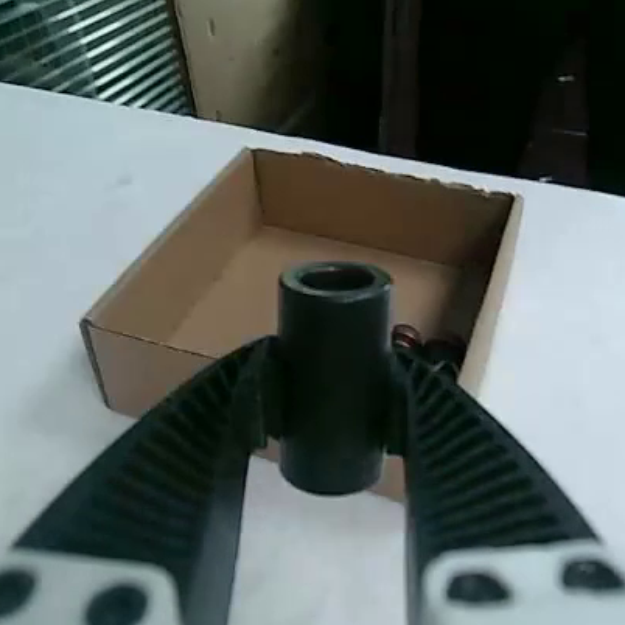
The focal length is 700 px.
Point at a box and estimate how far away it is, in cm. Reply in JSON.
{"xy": [154, 305], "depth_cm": 32.6}
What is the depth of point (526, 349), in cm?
32.7
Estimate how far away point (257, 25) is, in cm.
150.1
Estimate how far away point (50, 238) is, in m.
0.401
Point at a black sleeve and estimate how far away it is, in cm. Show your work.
Pixel: (335, 369)
Opposite edges: (335, 495), (344, 261)
Apparent size = sqrt((344 - 335)^2 + (495 - 261)^2) = 234 px
Real size ≈ 4.5 cm
Depth = focal length * real size / apparent size = 700 * 4.5 / 234 = 13.5 cm
